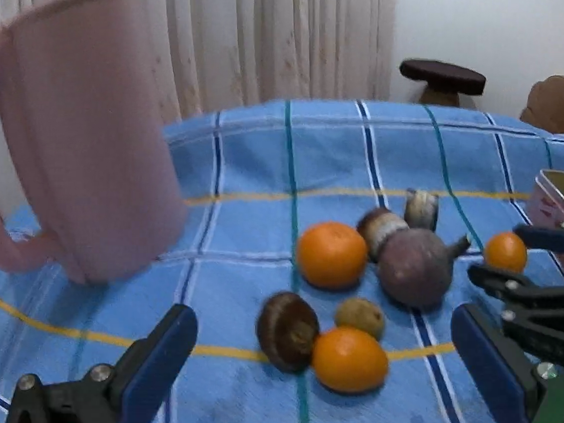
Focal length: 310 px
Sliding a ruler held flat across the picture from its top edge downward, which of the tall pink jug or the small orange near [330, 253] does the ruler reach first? The tall pink jug.
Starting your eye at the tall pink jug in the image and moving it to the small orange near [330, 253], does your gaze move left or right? Right.
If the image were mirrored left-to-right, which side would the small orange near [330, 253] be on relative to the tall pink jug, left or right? Left.
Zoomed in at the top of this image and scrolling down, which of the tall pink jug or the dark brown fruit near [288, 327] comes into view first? The tall pink jug.
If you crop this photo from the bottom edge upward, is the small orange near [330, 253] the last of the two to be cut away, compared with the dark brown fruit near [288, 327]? Yes.
